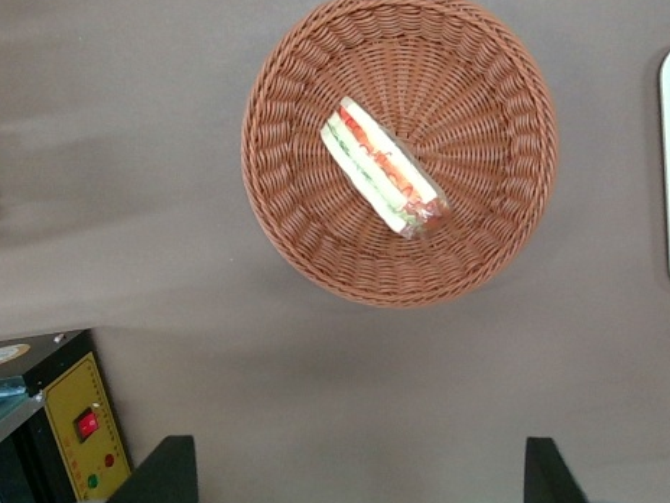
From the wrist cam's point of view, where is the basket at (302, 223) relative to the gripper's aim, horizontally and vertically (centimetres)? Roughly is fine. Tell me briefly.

Adjust 9 centimeters to the left and 3 centimeters up.

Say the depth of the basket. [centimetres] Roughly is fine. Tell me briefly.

The camera is 56 centimeters from the basket.

